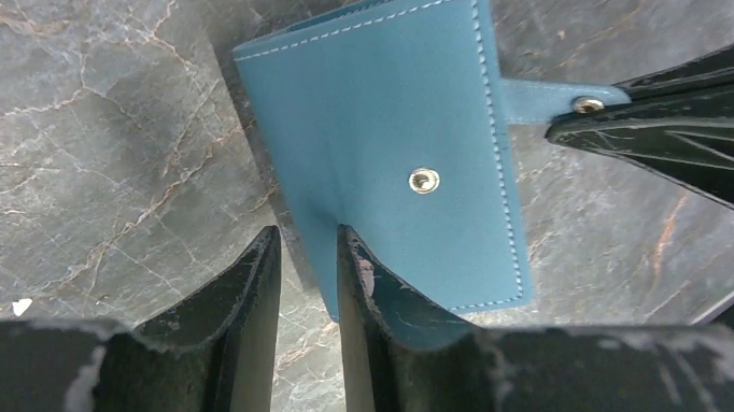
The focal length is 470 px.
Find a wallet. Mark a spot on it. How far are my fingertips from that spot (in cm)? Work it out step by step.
Where the fingertips would meet: pixel (306, 237), depth ~ 14.9 cm
Wallet: pixel (386, 104), depth ~ 13.3 cm
Ahead = object depth - fingertip depth = 13.3 - 14.9 = -1.6 cm
Right of the fingertips ~ 2.3 cm
Down from the fingertips ~ -4.0 cm
Distance = sqrt(ahead**2 + right**2 + down**2) = sqrt((-1.6)**2 + 2.3**2 + (-4.0)**2) = 4.9 cm
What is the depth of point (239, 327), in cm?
7.3
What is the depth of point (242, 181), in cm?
16.4
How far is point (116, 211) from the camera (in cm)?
15.1
